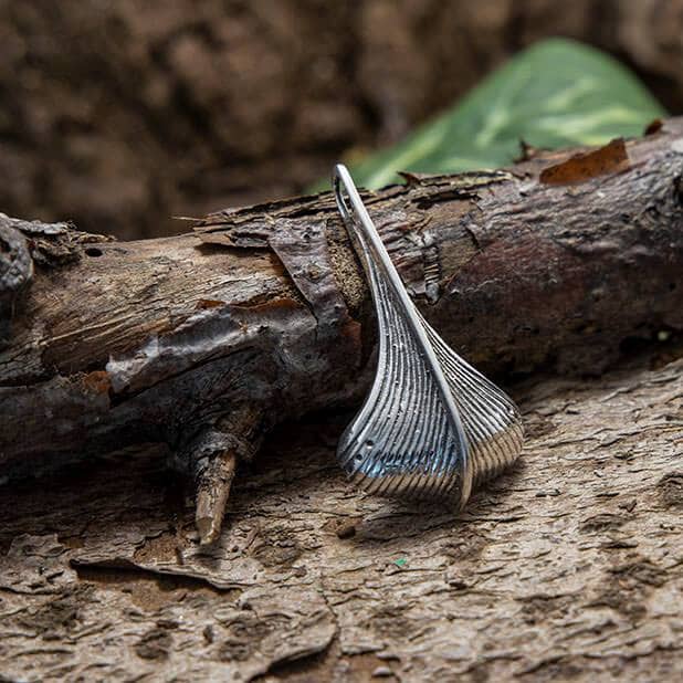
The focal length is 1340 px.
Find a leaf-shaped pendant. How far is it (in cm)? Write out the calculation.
Position in the image: (419, 390)
Edge pixels: (339, 165), (462, 503)
Span in pixels = sqrt((462 - 339)**2 + (503 - 165)**2) = 360 px
Physical span ~ 3.8 cm
Distance from the camera = focal length * physical span / span in pixels = 1340 * 3.8 / 360 = 14.1 cm
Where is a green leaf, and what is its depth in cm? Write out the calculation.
Position in the image: (524, 112)
Edge pixels: (351, 171), (633, 79)
Span in pixels = sqrt((633 - 351)**2 + (171 - 79)**2) = 297 px
Physical span ~ 4.8 cm
Distance from the camera = focal length * physical span / span in pixels = 1340 * 4.8 / 297 = 21.7 cm
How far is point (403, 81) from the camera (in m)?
0.269
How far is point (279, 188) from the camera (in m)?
0.266
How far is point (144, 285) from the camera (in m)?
0.141
